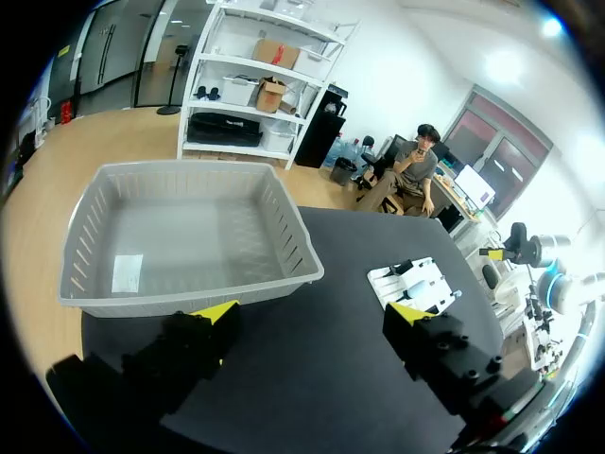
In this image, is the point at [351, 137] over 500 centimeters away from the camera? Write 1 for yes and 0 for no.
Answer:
0
